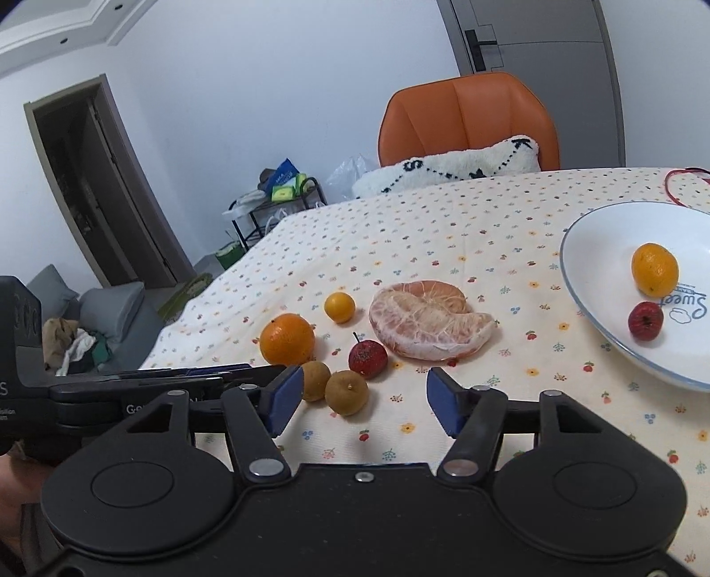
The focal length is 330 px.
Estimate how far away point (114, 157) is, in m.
2.017
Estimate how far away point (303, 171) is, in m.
2.005
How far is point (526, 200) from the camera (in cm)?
35.8
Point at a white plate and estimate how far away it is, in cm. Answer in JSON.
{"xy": [590, 240], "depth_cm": 21.0}
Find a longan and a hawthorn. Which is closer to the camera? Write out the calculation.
Longan: at (346, 392), depth: about 18.7 cm
Hawthorn: at (644, 321), depth: about 14.2 cm
Compare the depths: 14.2 < 18.7
Closer to the camera: hawthorn
